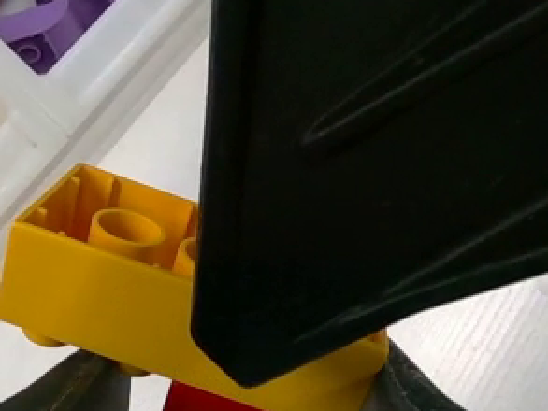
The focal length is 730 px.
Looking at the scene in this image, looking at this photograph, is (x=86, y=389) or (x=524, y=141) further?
(x=86, y=389)

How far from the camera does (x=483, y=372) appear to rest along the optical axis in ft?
1.040

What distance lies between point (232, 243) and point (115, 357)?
47 millimetres

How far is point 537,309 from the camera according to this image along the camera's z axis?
32.7cm

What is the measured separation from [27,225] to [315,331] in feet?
0.170

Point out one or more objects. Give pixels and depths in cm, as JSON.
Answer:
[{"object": "yellow lego", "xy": [111, 268], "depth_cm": 11.3}]

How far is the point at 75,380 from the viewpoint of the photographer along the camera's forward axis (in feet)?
0.377

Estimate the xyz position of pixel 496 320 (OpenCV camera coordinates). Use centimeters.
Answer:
(10.0, 5.2, 32.7)

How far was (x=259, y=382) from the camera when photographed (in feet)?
0.309

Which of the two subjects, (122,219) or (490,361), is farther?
(490,361)

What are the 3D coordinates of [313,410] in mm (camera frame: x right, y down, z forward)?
(6, 34, 119)

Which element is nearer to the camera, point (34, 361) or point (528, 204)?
point (528, 204)

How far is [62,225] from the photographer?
0.128 metres

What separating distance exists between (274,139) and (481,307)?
0.278 m

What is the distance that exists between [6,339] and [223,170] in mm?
315

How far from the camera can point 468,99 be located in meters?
0.069

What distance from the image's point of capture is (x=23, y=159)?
0.365 m

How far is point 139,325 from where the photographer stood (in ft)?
0.382
